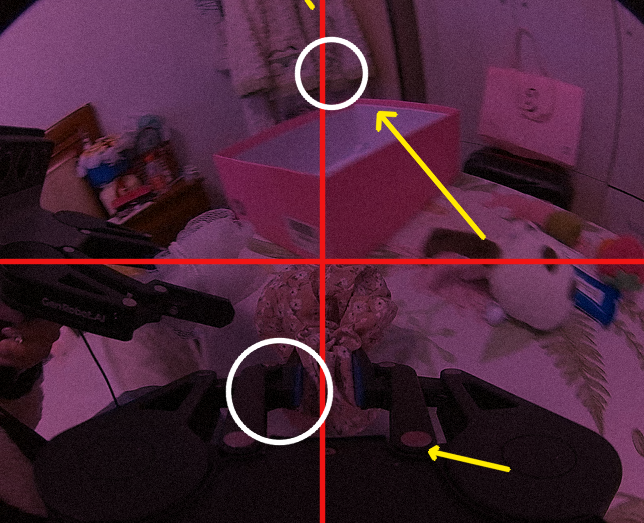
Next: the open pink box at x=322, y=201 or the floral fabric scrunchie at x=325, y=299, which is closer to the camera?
the floral fabric scrunchie
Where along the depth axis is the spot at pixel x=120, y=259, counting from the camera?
approx. 177 mm
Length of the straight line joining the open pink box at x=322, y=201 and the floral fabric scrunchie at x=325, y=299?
approx. 121 mm
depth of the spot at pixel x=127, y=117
approx. 1008 mm
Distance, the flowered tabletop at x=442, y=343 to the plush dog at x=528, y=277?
approx. 84 mm
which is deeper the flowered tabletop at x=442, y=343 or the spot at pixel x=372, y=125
the spot at pixel x=372, y=125
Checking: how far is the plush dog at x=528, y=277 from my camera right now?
approx. 179 mm
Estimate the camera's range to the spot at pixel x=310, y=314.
approx. 136 mm
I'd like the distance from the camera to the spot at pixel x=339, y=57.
approx. 909 mm
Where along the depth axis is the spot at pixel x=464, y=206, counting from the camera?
approx. 352 mm
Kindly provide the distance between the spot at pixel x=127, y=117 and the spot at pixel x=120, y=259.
approx. 1376 mm
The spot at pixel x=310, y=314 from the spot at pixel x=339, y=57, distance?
approx. 1183 mm
